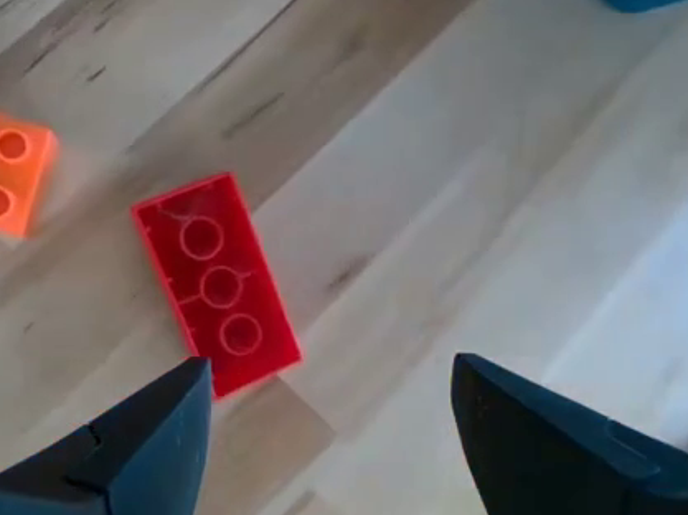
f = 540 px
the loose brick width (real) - 3.2 cm.
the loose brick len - 6.4 cm.
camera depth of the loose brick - 16.7 cm.
